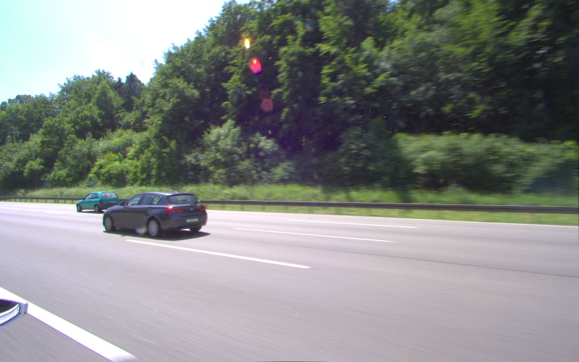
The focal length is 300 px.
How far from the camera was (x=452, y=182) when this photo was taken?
19798 mm

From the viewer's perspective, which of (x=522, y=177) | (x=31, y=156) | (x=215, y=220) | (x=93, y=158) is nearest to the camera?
(x=215, y=220)

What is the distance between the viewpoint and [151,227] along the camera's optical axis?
9455 millimetres

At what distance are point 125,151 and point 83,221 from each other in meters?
41.8

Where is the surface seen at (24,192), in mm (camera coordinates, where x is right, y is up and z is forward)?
(-46470, -1072, 51867)

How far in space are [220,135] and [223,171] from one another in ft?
18.7

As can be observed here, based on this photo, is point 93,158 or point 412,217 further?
point 93,158

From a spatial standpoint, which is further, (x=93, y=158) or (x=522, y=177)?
(x=93, y=158)

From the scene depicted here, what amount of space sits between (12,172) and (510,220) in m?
74.9

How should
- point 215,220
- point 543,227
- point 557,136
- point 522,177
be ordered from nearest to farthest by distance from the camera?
point 215,220 → point 543,227 → point 522,177 → point 557,136

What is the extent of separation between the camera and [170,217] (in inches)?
350

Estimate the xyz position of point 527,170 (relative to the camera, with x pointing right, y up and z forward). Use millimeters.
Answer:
(14478, 953, 18002)

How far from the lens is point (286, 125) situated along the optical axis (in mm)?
30840

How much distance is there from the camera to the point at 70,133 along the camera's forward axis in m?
59.0

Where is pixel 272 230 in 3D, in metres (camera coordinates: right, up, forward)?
(-0.65, -1.58, 11.13)

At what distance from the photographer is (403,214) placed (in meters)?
17.0

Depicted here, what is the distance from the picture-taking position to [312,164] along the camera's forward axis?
26.8m

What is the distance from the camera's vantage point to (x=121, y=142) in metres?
52.4

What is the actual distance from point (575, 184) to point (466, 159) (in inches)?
223

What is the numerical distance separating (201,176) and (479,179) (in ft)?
86.3

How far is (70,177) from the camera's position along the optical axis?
159ft

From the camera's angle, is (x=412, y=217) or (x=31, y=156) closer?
(x=412, y=217)

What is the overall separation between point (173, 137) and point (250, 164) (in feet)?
47.6
